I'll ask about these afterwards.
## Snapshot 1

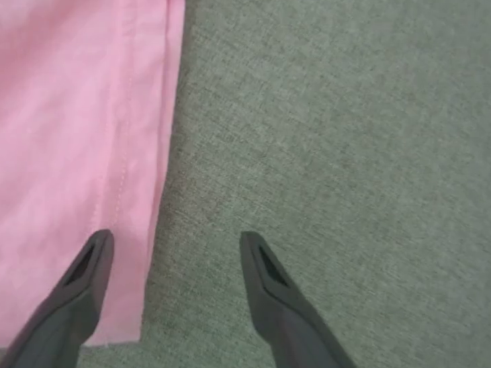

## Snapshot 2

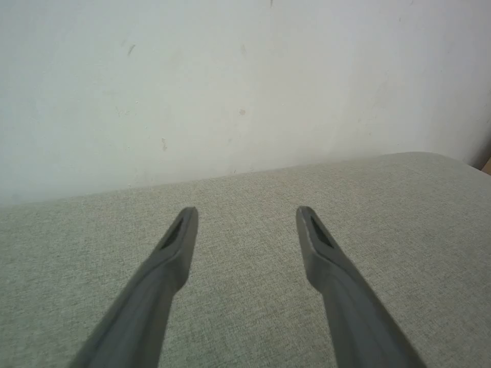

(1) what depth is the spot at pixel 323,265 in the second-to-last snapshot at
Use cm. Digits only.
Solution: 14.1
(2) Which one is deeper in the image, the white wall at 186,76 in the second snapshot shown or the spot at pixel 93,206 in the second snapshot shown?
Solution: white wall at 186,76 in the second snapshot shown
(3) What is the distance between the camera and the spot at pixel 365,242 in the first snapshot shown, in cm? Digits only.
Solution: 15.0
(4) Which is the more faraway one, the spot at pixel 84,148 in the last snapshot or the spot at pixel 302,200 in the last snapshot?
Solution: spot at pixel 84,148 in the last snapshot
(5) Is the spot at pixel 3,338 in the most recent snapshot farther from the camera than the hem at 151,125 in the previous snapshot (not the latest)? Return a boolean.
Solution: True
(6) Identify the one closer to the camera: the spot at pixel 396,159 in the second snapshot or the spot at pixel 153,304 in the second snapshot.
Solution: spot at pixel 153,304 in the second snapshot
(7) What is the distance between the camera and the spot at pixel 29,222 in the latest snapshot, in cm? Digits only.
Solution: 24.3
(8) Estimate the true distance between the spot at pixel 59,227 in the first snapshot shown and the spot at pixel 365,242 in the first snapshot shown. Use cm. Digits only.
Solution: 12.2
